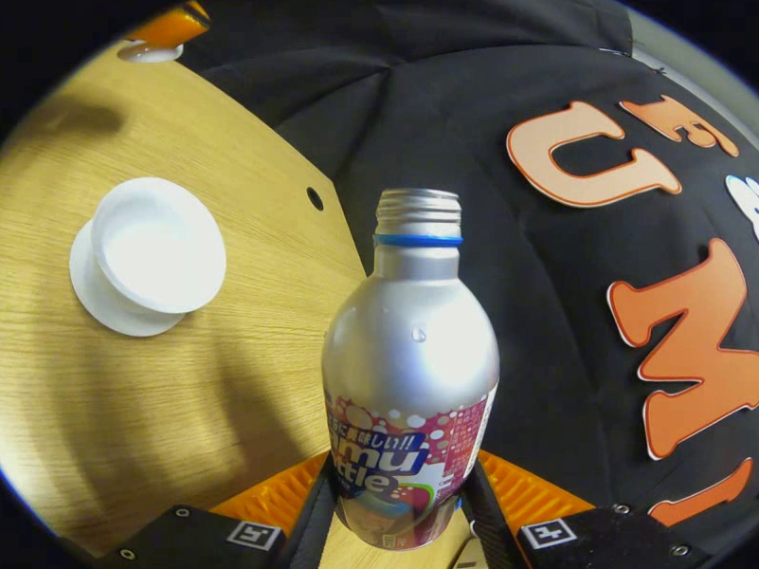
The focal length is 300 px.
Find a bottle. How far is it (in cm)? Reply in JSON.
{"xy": [410, 342], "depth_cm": 7.9}
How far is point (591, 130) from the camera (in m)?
0.381
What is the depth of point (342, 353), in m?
0.085
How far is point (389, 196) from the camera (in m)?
0.082
